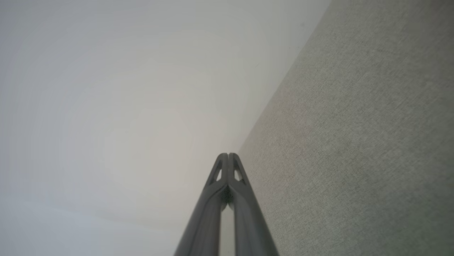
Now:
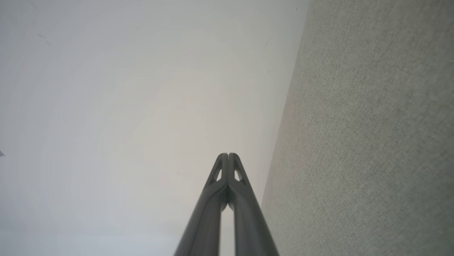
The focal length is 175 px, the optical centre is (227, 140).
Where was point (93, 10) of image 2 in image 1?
out of view
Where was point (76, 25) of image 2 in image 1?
out of view
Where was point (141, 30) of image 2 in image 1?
out of view
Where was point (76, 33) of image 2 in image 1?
out of view
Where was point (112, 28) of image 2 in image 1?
out of view
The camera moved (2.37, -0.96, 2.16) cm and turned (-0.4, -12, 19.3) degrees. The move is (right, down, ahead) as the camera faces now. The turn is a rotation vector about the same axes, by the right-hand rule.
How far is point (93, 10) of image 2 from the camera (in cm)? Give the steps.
Match in image 1: out of view, so can't triangulate
Depth by eye ≈ 42.0 cm
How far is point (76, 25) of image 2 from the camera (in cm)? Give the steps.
Match in image 1: out of view, so can't triangulate
Depth by eye ≈ 42.9 cm
